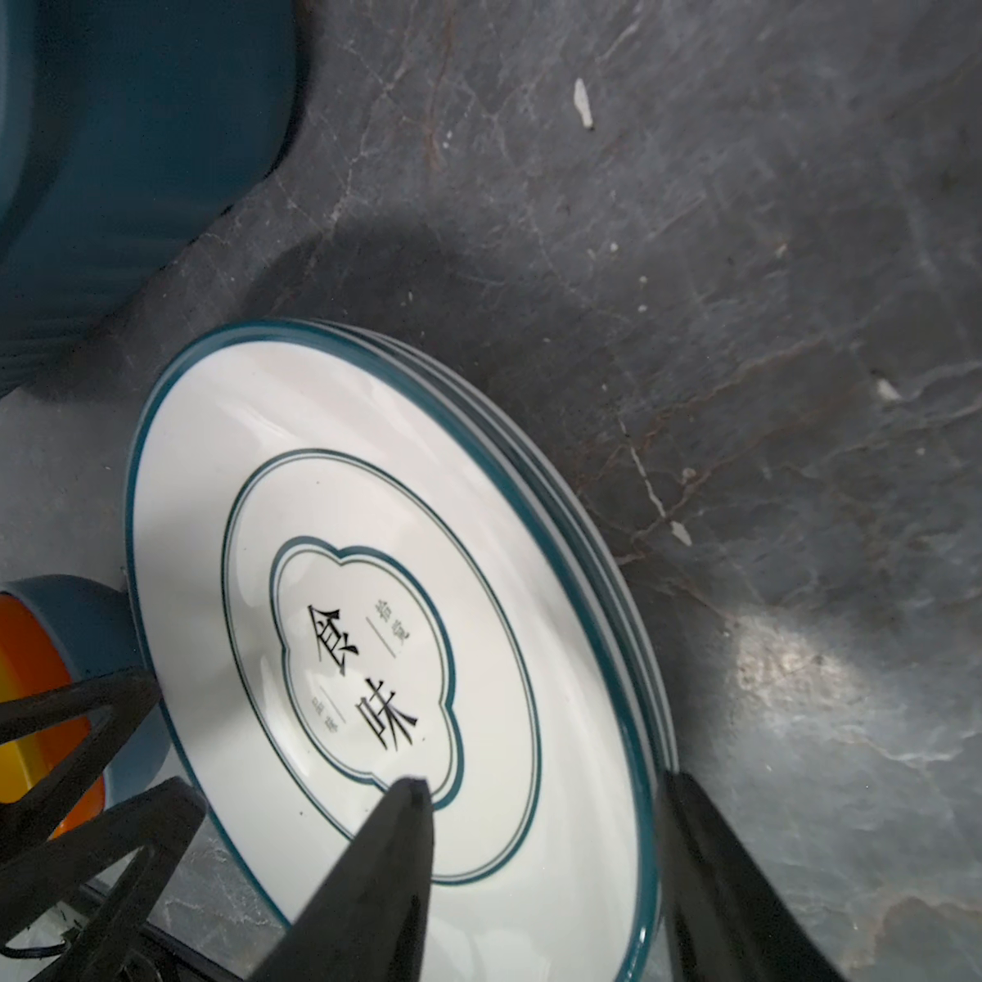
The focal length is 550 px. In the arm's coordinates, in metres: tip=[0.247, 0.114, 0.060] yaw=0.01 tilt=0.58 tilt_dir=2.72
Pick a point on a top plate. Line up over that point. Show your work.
Top plate: pixel (367, 594)
Where the gripper would land: (587, 730)
Error right in the image ≈ -0.077 m
Error up in the image ≈ 0.006 m
Image right, in the arm's axes = (cos(yaw), sin(yaw)) = (cos(0.01), sin(0.01)) = (1.000, 0.010)
Image up, in the arm's axes = (-sin(yaw), cos(yaw)) = (-0.010, 1.000)
Move = error right · image right + error up · image up = -0.077 · (1.000, 0.010) + 0.006 · (-0.010, 1.000) = (-0.077, 0.005) m
New position = tip + move = (0.247, 0.114) + (-0.077, 0.005) = (0.170, 0.119) m
Distance to move = √((-0.077)² + 0.005²) = 0.077 m
Lined up to begin with (within 0.02 m)? 0.077 ≥ 0.02, so no
